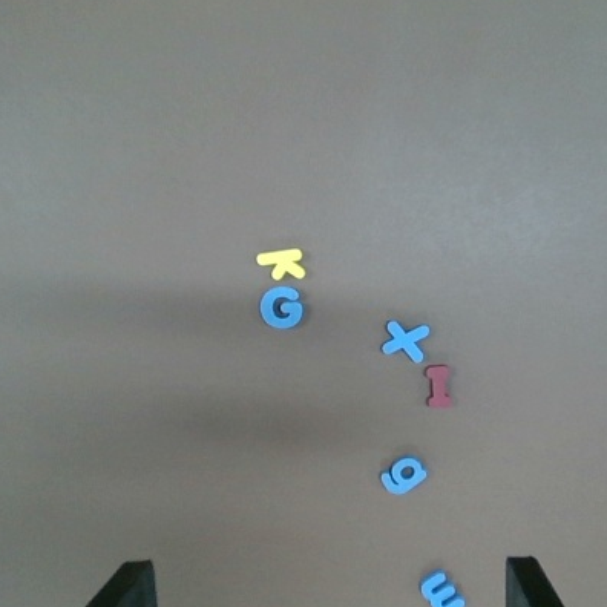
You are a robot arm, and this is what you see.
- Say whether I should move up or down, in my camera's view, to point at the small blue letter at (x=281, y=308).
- up
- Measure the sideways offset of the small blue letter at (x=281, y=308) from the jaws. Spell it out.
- left six centimetres
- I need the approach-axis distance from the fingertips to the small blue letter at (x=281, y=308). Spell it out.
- thirty centimetres
